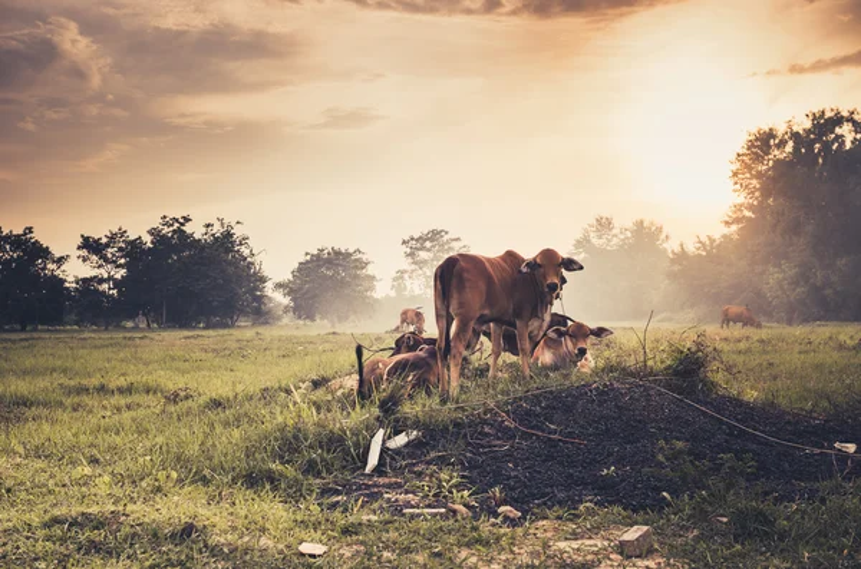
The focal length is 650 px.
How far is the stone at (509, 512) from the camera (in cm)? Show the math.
Edges: (497, 509), (522, 515)
Real size ≈ 20.9 cm
Size in the image = √((522 - 497)² + (515 - 509)²) = 26 px
Distance = focal length · real size / size in the image = 650 · 20.9 / 26 = 522.5 cm
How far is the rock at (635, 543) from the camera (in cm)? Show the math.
Edges: (617, 542), (653, 542)
Real size ≈ 25.2 cm
Size in the image = 653 - 617 = 36 px
Distance = focal length · real size / size in the image = 650 · 25.2 / 36 = 455.0 cm
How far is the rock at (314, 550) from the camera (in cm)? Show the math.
Edges: (297, 548), (328, 551)
Real size ≈ 21.7 cm
Size in the image = √((328 - 297)² + (551 - 548)²) = 31 px
Distance = focal length · real size / size in the image = 650 · 21.7 / 31 = 455.0 cm
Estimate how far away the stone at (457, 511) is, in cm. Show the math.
Edges: (446, 507), (472, 513)
Real size ≈ 22.1 cm
Size in the image = √((472 - 446)² + (513 - 507)²) = 27 px
Distance = focal length · real size / size in the image = 650 · 22.1 / 27 = 532.0 cm
